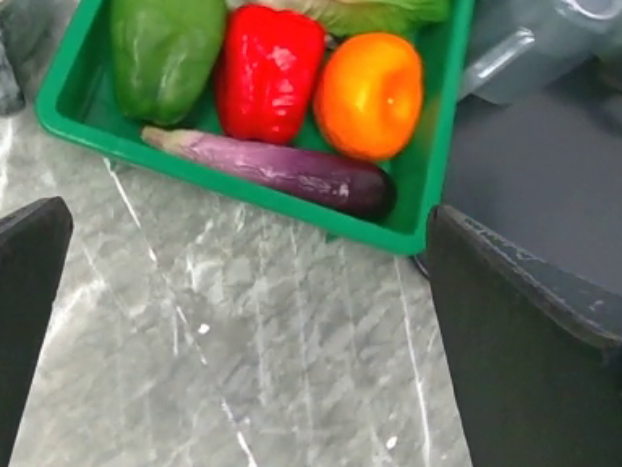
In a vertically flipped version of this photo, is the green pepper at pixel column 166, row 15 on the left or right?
left
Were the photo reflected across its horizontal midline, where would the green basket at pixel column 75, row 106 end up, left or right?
left
